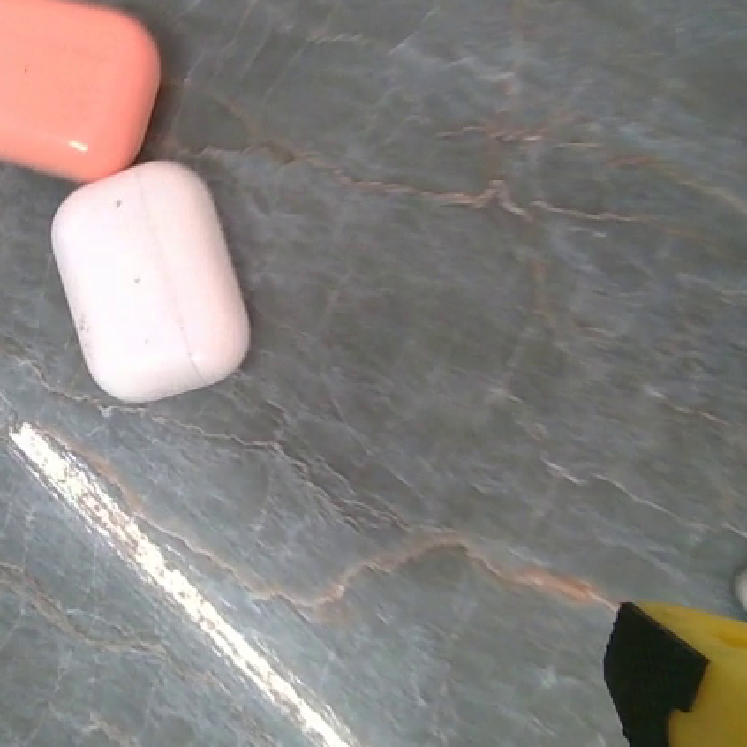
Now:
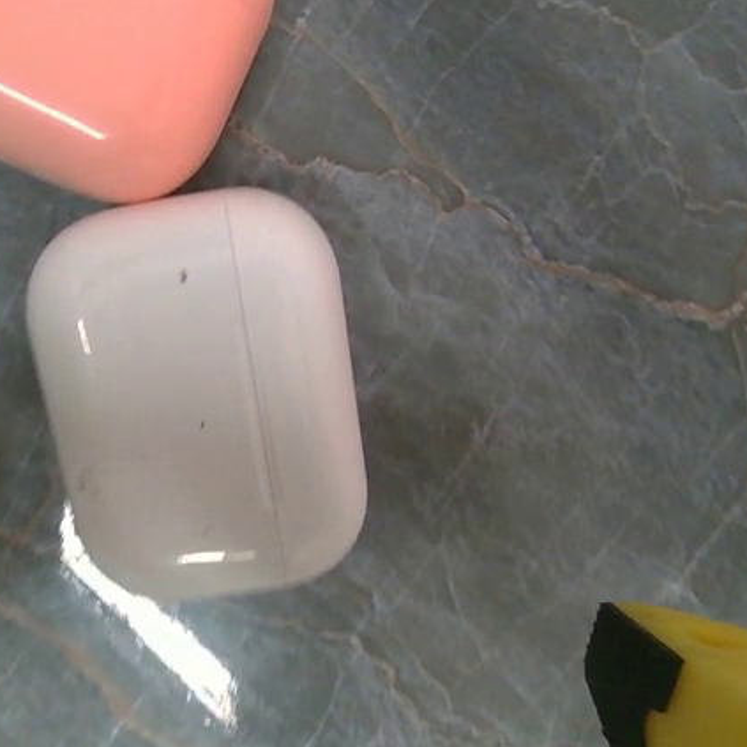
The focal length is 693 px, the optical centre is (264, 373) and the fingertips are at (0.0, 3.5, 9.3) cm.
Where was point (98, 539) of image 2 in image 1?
[93, 356]
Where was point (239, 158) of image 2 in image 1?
[163, 155]
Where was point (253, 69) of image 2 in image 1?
[159, 105]
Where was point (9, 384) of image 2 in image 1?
[55, 298]
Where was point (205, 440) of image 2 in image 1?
[139, 290]
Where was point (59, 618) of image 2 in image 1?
[92, 444]
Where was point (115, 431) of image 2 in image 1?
[93, 292]
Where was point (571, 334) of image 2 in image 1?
[379, 225]
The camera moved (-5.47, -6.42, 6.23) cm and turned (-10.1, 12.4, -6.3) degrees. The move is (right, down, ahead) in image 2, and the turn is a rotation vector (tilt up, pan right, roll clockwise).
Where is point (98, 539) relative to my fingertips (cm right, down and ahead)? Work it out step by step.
In image 1: (93, 356)
Lens distortion: small
With the camera's turn undone = (93, 356) rotated by (10.1, -12.4, 6.3) degrees = (-74, 195)
Shift in y = 195 - 539 = -344 px
Pixels from centre = 195 - 373 = -178 px
Depth = (focal length × move down - pixels from centre × move ahead) / shift = (693 × (-6.42) - (-178) × 6.23) / (-344) = (-4449.06 - (-1108.94)) / (-344) = -3340.12 / (-344) = 9.7 cm
Right of the camera = (x - centre x) × depth / focal length = (98 - 264) × 9.7 / 693 = -2.3 cm
Down from the camera = (y - centre y) × depth / focal length = (539 - 373) × 9.7 / 693 = 2.3 cm
From the fingertips = (right, down, depth) - fingertips = (-2.3, 2.3, 9.7) - (0.0, 3.5, 9.3) = (-2.3, -1.2, 0.4) cm
Is that point where the fingertips would close? maybe
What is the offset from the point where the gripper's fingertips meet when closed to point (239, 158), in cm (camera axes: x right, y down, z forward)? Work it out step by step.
In image 1: (163, 155)
Lens distortion: small
With the camera's turn undone = (163, 155) rotated by (10.1, -12.4, 6.3) degrees = (23, -27)
Shift in x = 23 - 239 = -216 px
Pixels from centre = 23 - 264 = -241 px
Depth = (focal length × move right - pixels from centre × move ahead) / shift = (693 × (-5.47) - (-241) × 6.23) / (-216) = (-3790.71 - (-1501.43)) / (-216) = -2289.28 / (-216) = 10.6 cm
Right of the camera = (x - centre x) × depth / focal length = (239 - 264) × 10.6 / 693 = -0.4 cm
Down from the camera = (y - centre y) × depth / focal length = (158 - 373) × 10.6 / 693 = -3.3 cm
From the fingertips = (right, down, depth) - fingertips = (-0.4, -3.3, 10.6) - (0.0, 3.5, 9.3) = (-0.4, -6.8, 1.3) cm
Is that point where the fingertips would close? no
